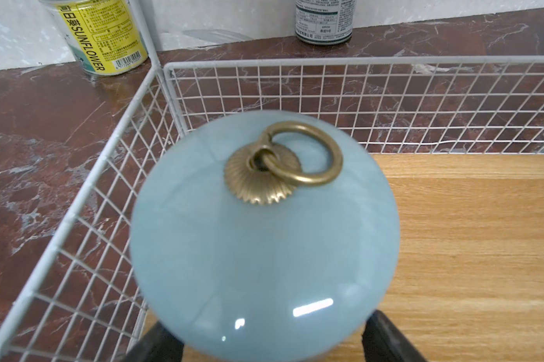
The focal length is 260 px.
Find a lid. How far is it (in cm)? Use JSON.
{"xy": [287, 308], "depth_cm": 5.8}
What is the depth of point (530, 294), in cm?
14.1
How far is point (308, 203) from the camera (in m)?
0.071
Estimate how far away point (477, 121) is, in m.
0.240
